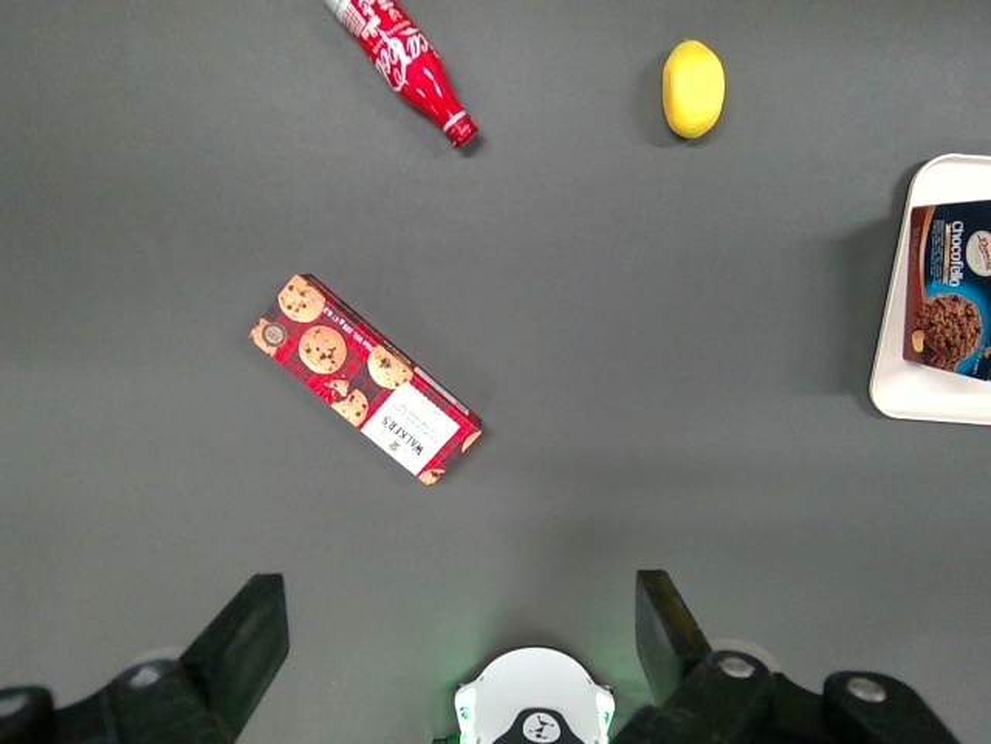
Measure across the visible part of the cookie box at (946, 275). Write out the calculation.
True size ≈ 14.0 cm
Edges: (946, 203), (946, 369)
Size in pixels = 369 − 203 = 166 px
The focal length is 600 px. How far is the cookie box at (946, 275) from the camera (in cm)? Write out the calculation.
Distance = focal length × true size / size in pixels = 600 × 14.0 / 166 = 50.6 cm
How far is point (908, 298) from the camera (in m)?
0.555
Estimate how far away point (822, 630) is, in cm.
68.0
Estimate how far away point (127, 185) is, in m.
0.567
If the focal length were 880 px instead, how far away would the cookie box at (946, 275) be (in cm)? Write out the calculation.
Distance = focal length × true size / size in pixels = 880 × 14.0 / 166 = 74.2 cm
